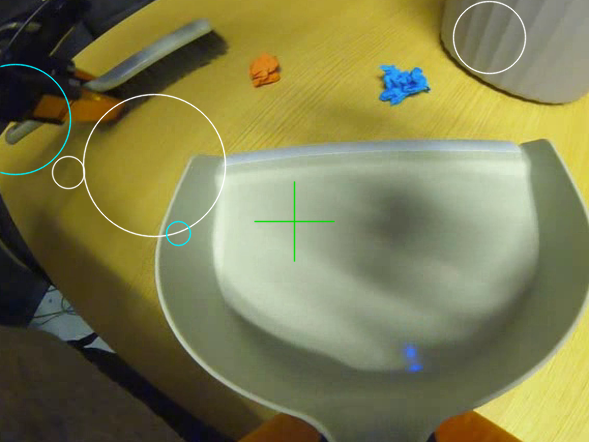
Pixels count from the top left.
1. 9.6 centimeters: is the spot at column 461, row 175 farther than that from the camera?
yep
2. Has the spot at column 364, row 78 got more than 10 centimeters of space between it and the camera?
yep
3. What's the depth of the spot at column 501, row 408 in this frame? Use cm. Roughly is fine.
approx. 16 centimeters
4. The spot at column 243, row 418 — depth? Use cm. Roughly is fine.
approx. 20 centimeters
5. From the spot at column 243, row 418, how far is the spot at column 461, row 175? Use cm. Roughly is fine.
approx. 23 centimeters
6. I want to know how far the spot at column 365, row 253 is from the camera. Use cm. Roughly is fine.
approx. 16 centimeters
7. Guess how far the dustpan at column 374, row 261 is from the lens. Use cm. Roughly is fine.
approx. 16 centimeters
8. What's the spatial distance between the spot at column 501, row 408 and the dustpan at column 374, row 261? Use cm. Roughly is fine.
approx. 16 centimeters
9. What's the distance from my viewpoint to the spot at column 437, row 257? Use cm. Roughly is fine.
approx. 15 centimeters
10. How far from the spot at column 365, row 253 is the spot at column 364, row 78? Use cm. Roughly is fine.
approx. 23 centimeters
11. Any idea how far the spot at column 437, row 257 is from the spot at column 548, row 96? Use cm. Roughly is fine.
approx. 25 centimeters
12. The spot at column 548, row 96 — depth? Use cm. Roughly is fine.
approx. 23 centimeters
